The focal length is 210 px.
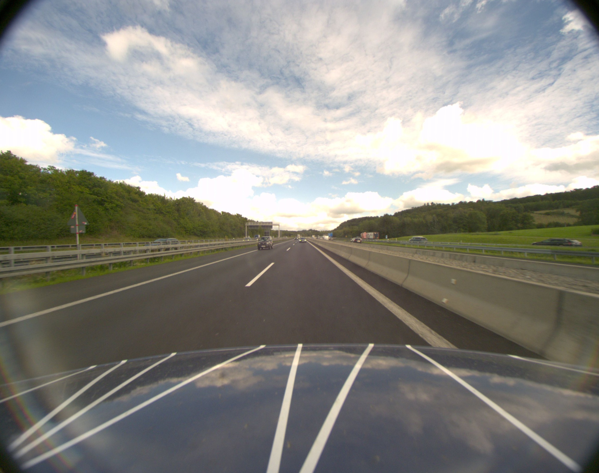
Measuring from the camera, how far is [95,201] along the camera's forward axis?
3593cm

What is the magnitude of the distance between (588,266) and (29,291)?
90.6 ft

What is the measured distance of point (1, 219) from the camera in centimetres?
2131

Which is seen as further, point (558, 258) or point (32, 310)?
point (558, 258)

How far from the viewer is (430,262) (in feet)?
26.7

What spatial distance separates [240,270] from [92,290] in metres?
5.38

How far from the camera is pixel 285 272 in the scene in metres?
9.69

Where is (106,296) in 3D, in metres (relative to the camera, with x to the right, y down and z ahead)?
(-5.87, 1.74, 6.36)

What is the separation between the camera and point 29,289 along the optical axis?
283 inches

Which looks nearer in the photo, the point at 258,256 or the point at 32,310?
the point at 32,310

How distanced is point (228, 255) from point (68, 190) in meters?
30.4

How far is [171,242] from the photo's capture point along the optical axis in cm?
1947

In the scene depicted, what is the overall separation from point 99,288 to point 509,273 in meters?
12.9

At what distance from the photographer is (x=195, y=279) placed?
868 cm

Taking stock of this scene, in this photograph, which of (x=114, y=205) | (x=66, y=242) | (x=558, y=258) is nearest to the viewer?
(x=558, y=258)

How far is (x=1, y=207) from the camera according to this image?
21.7m

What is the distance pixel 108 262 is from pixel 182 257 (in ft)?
28.6

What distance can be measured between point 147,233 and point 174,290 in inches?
1682

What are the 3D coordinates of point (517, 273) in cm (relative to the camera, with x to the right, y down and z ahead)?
(558, 89, 541)

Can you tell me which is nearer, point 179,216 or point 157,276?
point 157,276

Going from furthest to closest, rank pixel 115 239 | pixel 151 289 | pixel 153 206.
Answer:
1. pixel 153 206
2. pixel 115 239
3. pixel 151 289

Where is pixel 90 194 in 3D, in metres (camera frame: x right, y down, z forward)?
(-35.21, -7.39, 35.27)

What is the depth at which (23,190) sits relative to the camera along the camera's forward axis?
81.9 feet
